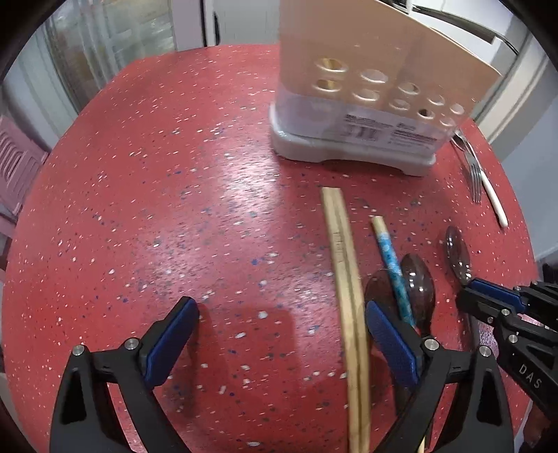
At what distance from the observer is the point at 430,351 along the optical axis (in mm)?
63

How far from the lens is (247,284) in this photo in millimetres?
134

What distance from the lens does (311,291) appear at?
0.445ft

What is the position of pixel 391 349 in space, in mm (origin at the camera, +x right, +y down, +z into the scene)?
(51, 51, 81)

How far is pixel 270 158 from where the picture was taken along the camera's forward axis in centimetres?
17.2

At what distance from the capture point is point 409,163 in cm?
16.2

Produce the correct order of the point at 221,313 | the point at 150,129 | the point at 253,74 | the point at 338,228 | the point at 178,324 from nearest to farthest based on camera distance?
the point at 178,324 < the point at 221,313 < the point at 338,228 < the point at 150,129 < the point at 253,74

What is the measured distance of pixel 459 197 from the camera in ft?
0.577

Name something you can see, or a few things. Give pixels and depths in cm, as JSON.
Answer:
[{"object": "bamboo chopsticks", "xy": [344, 265], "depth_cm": 14.2}]

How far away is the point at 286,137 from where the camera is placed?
5.92 inches

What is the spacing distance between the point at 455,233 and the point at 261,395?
0.199 metres

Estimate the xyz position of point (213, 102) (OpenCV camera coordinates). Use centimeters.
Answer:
(-7.6, -15.1, 19.7)

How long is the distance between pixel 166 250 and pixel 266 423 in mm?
136

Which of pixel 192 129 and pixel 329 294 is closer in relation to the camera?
pixel 329 294

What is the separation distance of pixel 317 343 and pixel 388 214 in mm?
114

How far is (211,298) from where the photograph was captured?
12.9cm

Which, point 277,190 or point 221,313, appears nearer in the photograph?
point 221,313

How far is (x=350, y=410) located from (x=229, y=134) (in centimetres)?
24.2
